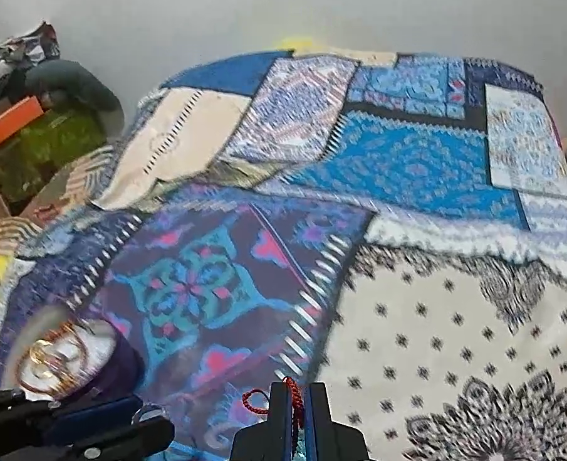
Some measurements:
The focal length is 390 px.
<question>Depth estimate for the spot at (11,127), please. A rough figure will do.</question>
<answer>Approx. 49in</answer>
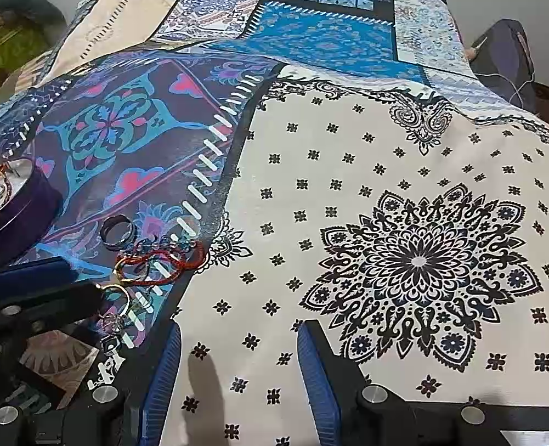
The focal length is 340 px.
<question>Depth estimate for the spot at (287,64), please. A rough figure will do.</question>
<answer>Approx. 10in</answer>
